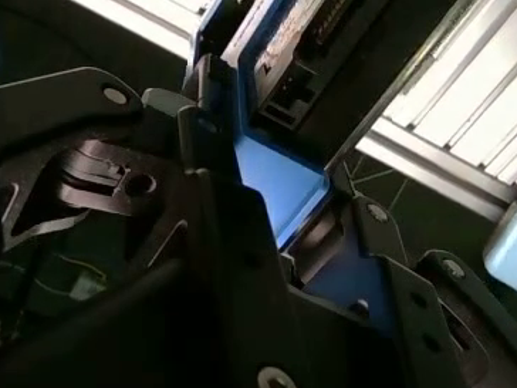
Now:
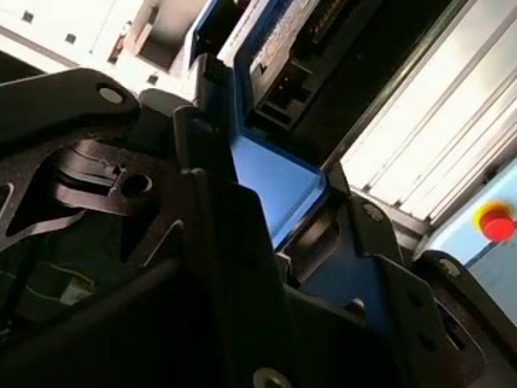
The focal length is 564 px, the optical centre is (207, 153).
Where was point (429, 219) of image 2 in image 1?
[516, 185]
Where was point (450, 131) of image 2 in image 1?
out of view
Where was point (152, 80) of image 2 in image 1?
[202, 13]
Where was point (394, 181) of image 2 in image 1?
[477, 140]
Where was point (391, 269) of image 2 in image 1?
on the gripper
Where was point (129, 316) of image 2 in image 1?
on the gripper
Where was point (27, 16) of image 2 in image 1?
out of view
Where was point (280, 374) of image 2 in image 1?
on the gripper
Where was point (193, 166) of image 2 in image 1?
on the gripper
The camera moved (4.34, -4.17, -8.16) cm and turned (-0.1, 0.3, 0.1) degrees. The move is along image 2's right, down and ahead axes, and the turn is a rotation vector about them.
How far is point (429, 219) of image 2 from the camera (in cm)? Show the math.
Match in image 1: (516, 185)
Lens distortion: small
Corrected for the turn = (516, 185) rotated by (0.1, -0.3, -0.1) degrees = (512, 183)
Disparity in x = 512 - 429 = 83 px
Pixels from centre = 512 - 207 = 305 px
Depth = (focal length × move right - pixels from centre × move ahead) / disparity = (564 × 4.34 - 305 × (-8.16)) / 83 = (2447.76 - (-2488.8)) / 83 = 4936.56 / 83 = 59.5 cm
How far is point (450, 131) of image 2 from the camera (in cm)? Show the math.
Match in image 1: out of view, so can't triangulate
Depth by eye ≈ 53.0 cm
